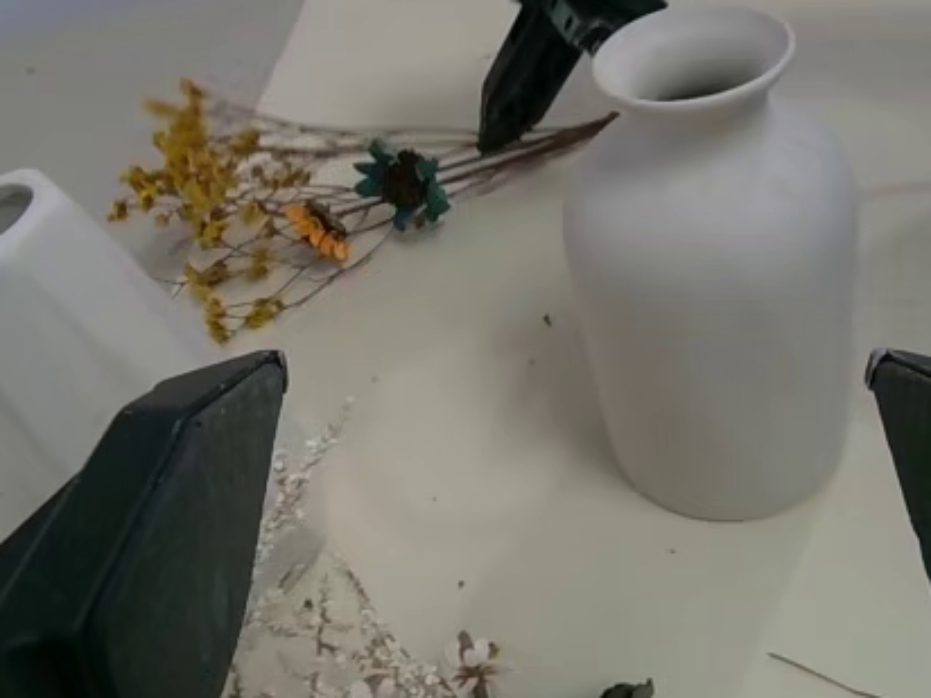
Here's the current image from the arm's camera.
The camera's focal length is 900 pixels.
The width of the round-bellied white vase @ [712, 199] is 2.9 inches.
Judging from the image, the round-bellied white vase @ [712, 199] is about 5.7 inches long.
